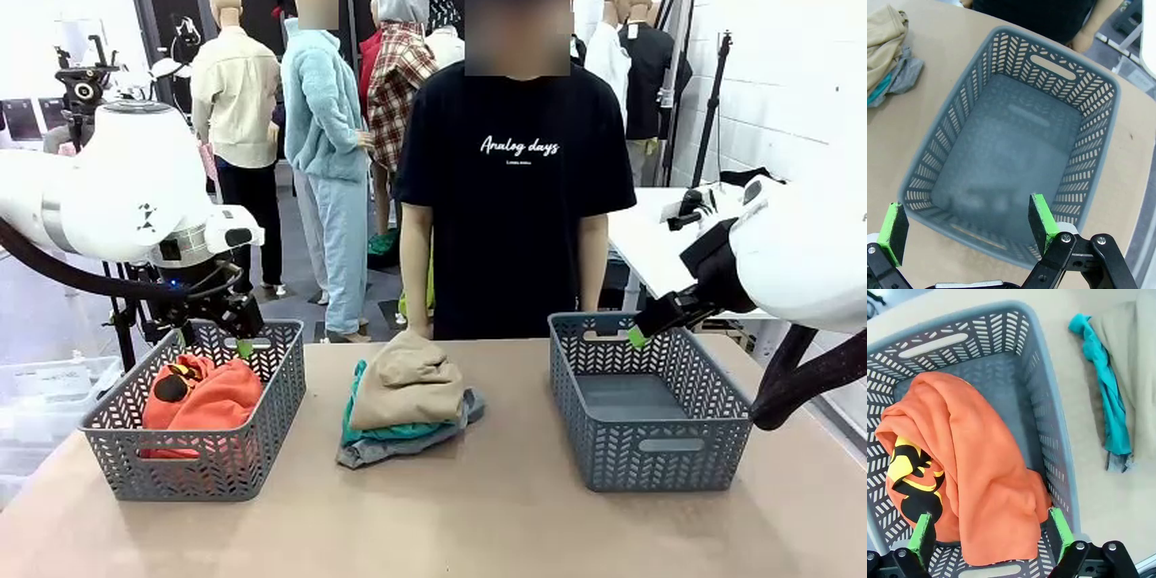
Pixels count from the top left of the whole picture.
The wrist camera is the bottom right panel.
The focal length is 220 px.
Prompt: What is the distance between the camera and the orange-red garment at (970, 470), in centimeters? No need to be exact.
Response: 22 cm

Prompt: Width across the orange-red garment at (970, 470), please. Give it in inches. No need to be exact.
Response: 6 in

